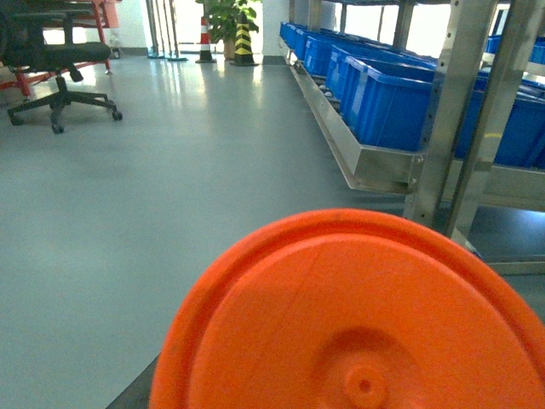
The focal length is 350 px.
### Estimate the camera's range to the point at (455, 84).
Around 649 millimeters

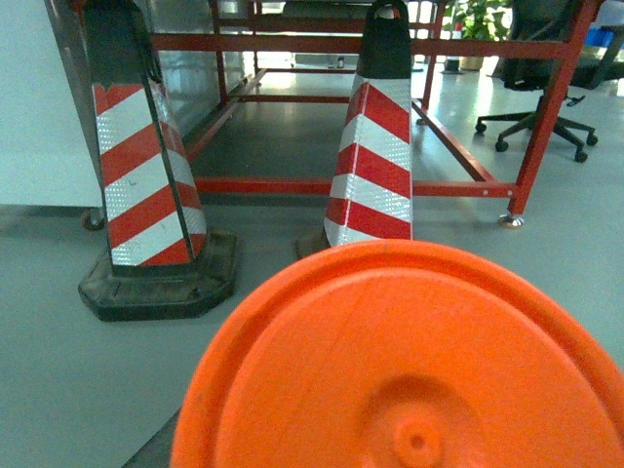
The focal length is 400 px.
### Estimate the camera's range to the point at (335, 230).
Around 981 millimeters

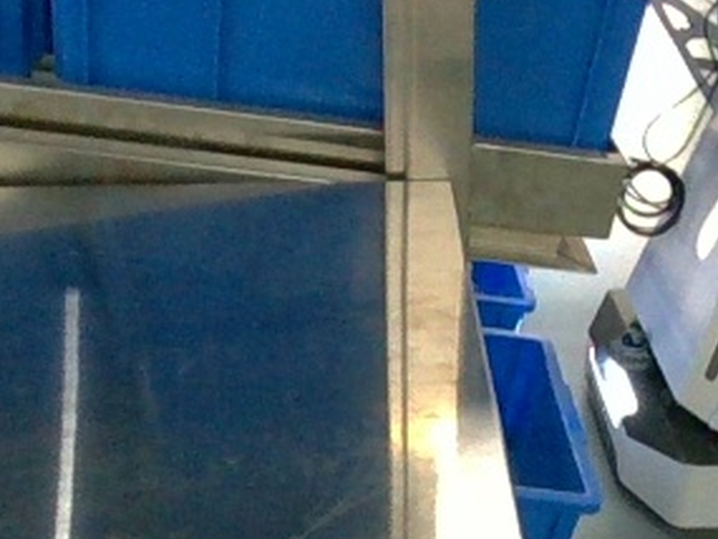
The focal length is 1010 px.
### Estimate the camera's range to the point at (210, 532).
Around 412 millimeters

